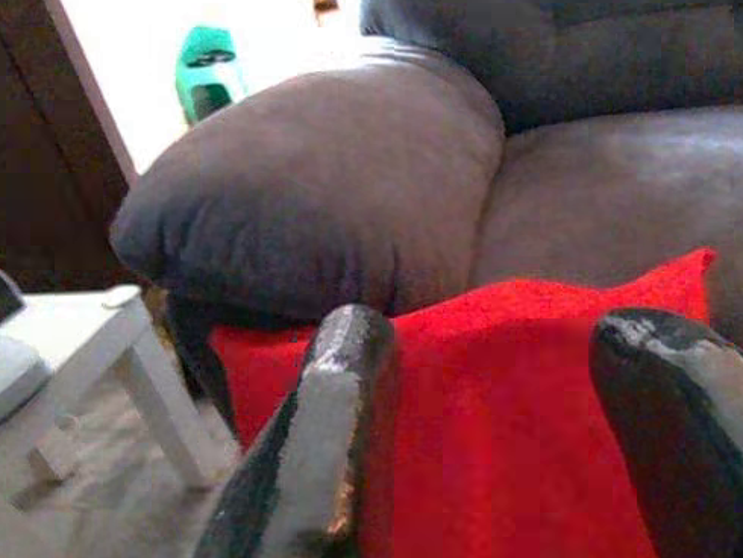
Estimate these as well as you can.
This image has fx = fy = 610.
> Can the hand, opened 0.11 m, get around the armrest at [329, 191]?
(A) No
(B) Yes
A
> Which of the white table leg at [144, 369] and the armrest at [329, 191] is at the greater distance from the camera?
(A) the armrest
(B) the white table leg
B
